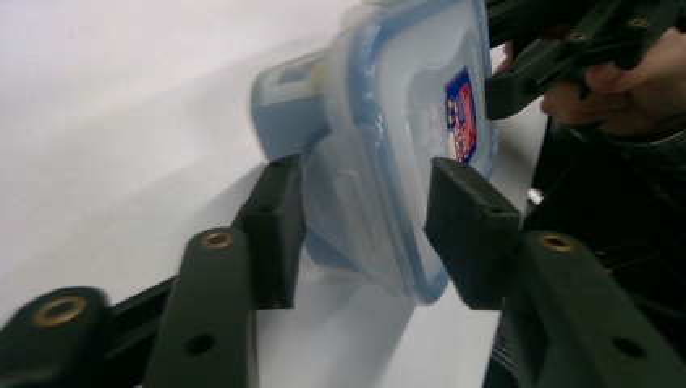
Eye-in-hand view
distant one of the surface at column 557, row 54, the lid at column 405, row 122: surface at column 557, row 54
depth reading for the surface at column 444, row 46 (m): 0.131
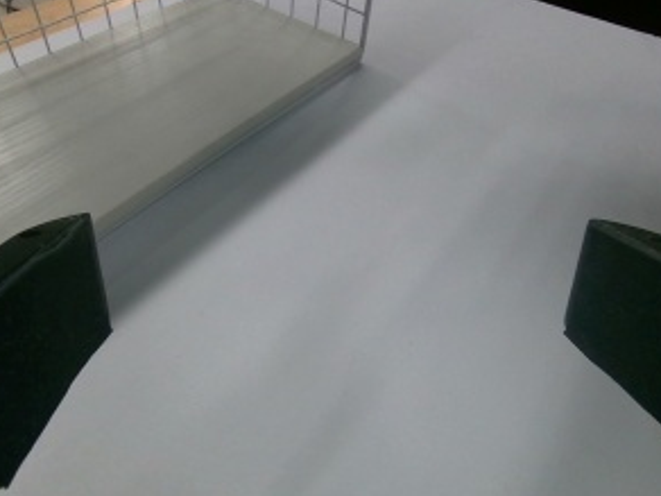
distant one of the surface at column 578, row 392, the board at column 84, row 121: board at column 84, row 121
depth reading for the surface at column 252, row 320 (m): 0.225
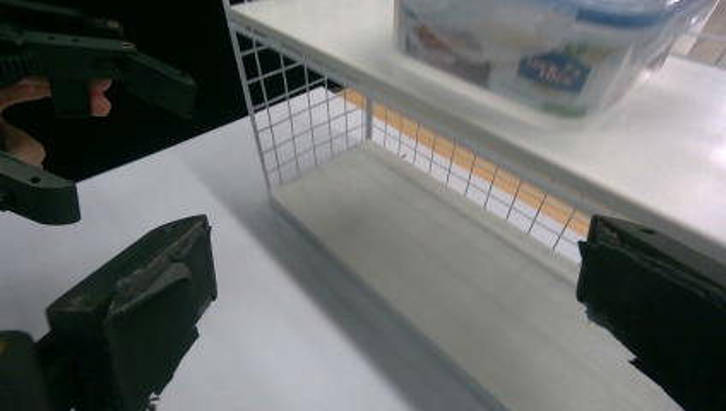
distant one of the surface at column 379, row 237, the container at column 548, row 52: surface at column 379, row 237
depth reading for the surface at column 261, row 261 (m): 0.362
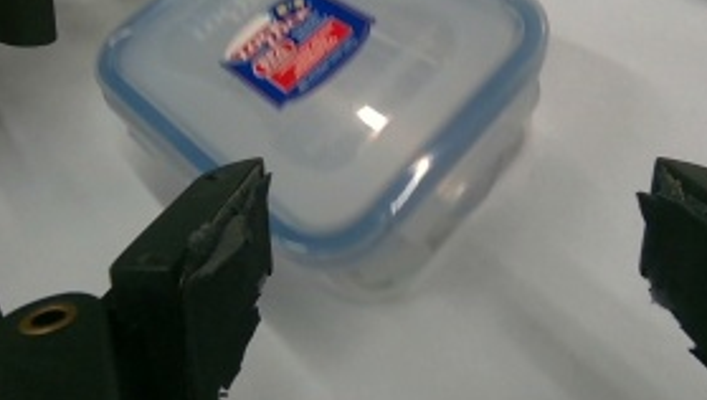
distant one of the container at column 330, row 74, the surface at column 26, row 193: surface at column 26, row 193
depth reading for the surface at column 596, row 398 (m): 0.136
